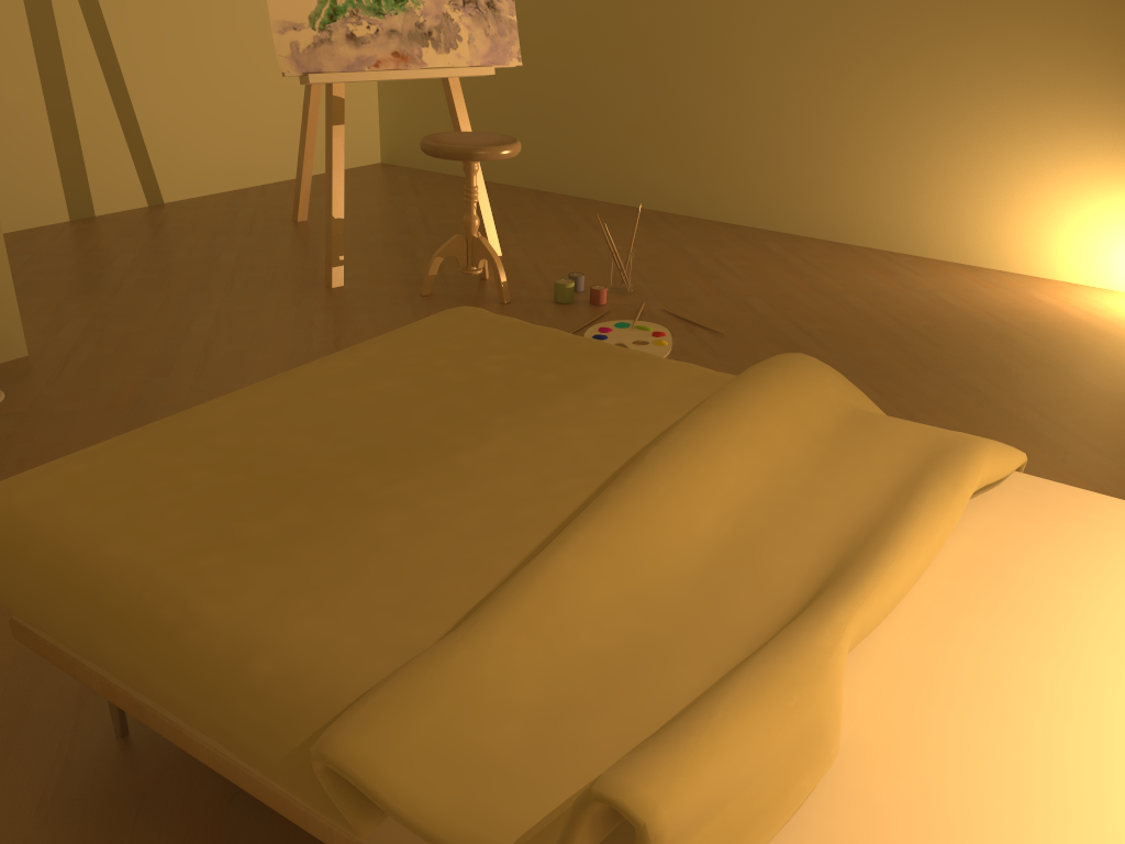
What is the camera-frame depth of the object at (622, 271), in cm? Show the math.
Edge pixels: (630, 250), (626, 292)
Physical size parallel to the image plane ≈ 15.7 cm
Apparent size = sqrt((630 - 626)^2 + (292 - 250)^2) = 42 px
Focal length ≈ 970 px
Depth = focal length * physical size / apparent size = 970 * 15.7 / 42 = 362.6 cm
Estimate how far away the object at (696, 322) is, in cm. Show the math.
Edge pixels: (661, 309), (724, 335)
Physical size parallel to the image plane ≈ 23.3 cm
Apparent size = sqrt((724 - 661)^2 + (335 - 309)^2) = 68 px
Depth = focal length * physical size / apparent size = 970 * 23.3 / 68 = 332.4 cm
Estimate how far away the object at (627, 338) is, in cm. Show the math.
Edge pixels: (590, 326), (671, 348)
Physical size parallel to the image plane ≈ 27.6 cm
Apparent size = sqrt((671 - 590)^2 + (348 - 326)^2) = 84 px
Depth = focal length * physical size / apparent size = 970 * 27.6 / 84 = 318.7 cm
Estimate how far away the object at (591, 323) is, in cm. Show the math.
Edge pixels: (572, 334), (610, 311)
Physical size parallel to the image plane ≈ 15.1 cm
Apparent size = sqrt((610 - 572)^2 + (334 - 311)^2) = 44 px
Depth = focal length * physical size / apparent size = 970 * 15.1 / 44 = 332.9 cm
